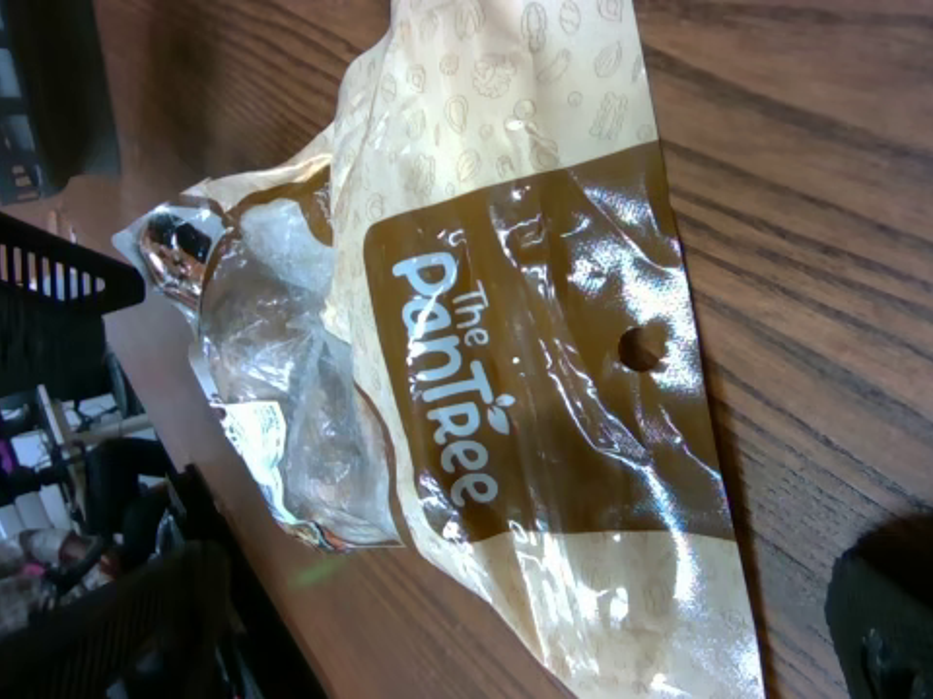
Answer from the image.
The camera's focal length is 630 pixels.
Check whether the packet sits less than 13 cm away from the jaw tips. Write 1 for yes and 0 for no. 1
